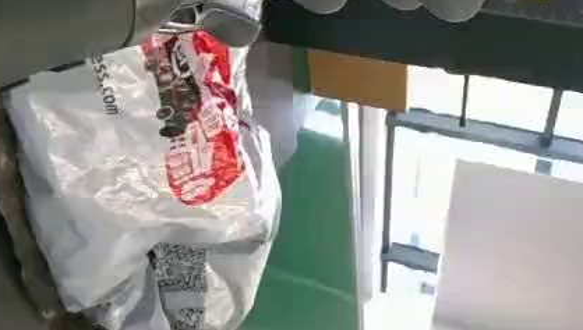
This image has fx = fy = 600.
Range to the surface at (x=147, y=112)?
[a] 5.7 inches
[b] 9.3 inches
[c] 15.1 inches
b
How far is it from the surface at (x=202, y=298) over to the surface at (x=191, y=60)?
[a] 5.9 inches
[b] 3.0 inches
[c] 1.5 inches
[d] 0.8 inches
a
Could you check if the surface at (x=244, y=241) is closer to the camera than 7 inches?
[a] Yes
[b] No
b
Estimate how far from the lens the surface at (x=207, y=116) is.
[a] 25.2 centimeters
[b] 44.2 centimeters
a
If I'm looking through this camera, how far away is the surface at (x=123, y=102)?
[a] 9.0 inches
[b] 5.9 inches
a
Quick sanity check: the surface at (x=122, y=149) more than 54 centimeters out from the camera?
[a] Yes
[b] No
b
